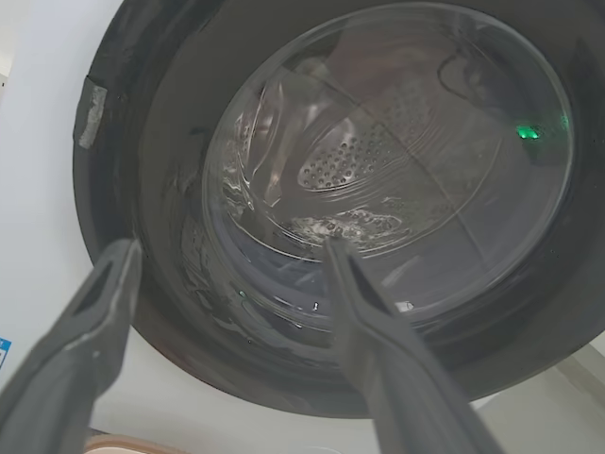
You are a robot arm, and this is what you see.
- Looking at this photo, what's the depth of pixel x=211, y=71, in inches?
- roughly 12.5 in
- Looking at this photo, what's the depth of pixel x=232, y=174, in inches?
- roughly 15.8 in
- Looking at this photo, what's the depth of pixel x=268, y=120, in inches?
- roughly 15.2 in
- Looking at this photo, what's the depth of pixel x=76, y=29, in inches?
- roughly 11.8 in
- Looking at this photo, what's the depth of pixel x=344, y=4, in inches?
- roughly 12.4 in
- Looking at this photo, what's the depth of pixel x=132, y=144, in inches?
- roughly 12.9 in
